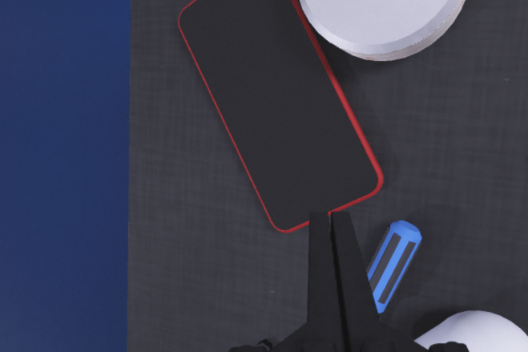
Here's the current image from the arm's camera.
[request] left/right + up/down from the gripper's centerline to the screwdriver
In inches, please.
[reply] Right 1.6 inches / down 2.6 inches.
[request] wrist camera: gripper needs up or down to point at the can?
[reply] Up.
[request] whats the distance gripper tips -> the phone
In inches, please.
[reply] 5.1 inches.
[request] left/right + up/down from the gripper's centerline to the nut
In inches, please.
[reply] Left 1.2 inches / down 5.8 inches.
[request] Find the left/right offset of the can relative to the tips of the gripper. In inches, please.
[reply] Right 1.2 inches.
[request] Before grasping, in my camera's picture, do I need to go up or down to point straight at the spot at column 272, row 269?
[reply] Down.
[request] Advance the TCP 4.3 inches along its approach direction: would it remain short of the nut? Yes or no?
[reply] No.
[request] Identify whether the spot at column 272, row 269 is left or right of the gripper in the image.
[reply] Left.
